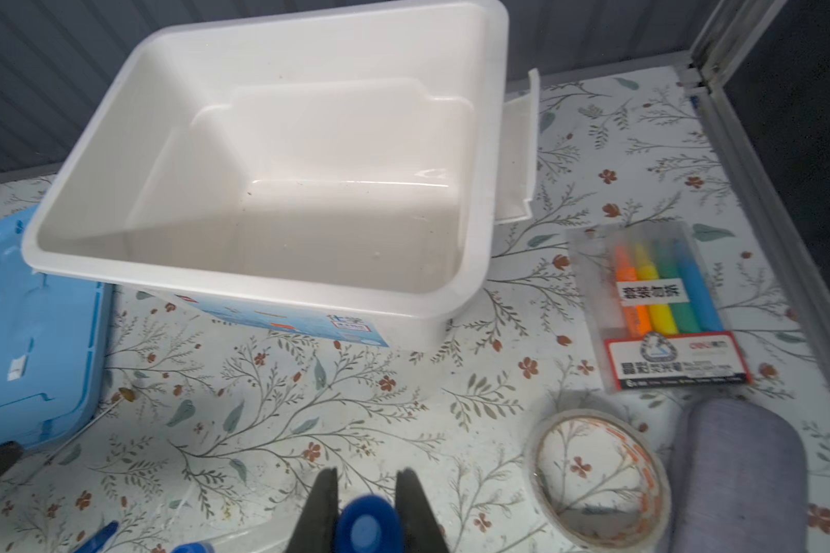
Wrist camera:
For this photo, is the white bin seen at column 275, row 185 or the highlighter pack seen at column 663, row 342 closer to the camera? the highlighter pack
How long is the highlighter pack seen at column 663, row 342 in actual size? No need to be exact. 14 cm
Work out how far the grey case seen at column 739, row 462 is from the camera's viewpoint. No need to be exact. 23 cm
